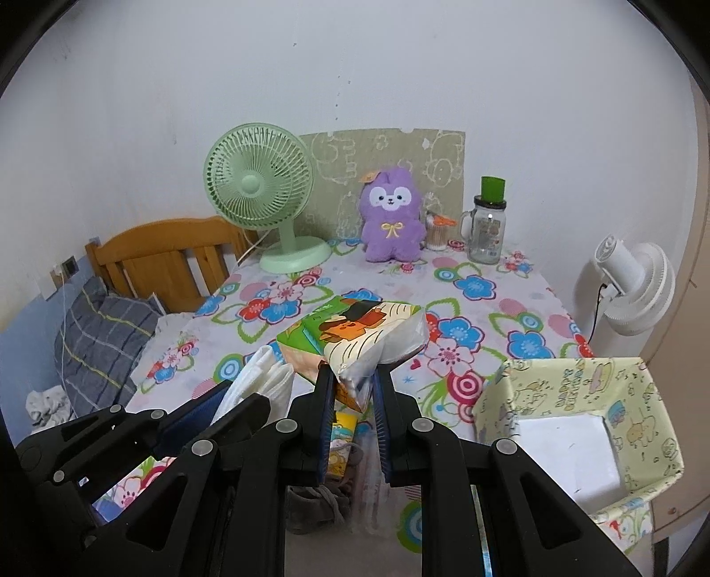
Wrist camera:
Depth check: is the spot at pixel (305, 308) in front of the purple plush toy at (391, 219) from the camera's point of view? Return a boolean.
true
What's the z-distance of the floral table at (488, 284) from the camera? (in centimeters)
I'd estimate 48.2 cm.
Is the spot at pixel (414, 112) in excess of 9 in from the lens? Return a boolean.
true
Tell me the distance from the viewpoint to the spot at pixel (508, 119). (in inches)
Roughly 18.3 in from the viewpoint.
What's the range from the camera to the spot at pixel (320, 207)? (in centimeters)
The spot at pixel (320, 207) sits about 67.7 cm away.
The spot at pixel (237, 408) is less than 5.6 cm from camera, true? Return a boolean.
false
